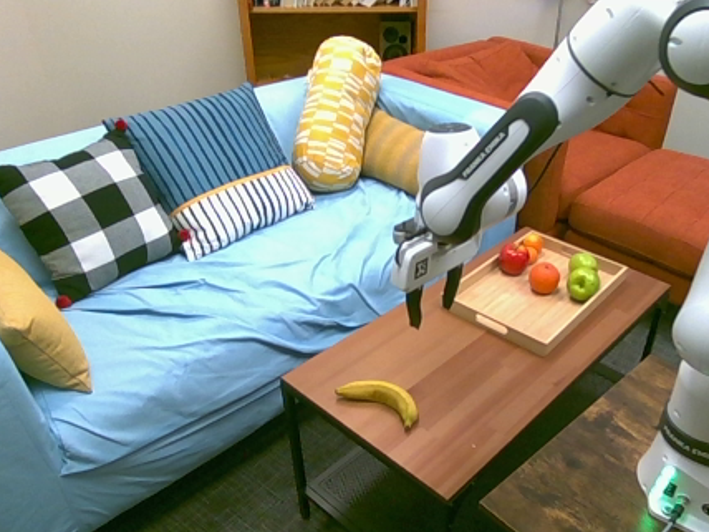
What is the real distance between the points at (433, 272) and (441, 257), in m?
0.03
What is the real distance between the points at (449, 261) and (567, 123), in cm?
37.6
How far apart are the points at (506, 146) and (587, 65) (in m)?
0.13
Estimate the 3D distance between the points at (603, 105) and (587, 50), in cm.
7.1
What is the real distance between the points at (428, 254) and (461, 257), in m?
0.10
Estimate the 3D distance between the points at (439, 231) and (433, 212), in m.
0.03
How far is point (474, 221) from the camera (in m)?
0.90
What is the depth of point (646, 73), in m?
0.77
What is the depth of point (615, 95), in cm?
78.2
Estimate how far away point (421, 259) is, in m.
1.06
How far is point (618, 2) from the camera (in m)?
0.72
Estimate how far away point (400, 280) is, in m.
1.06
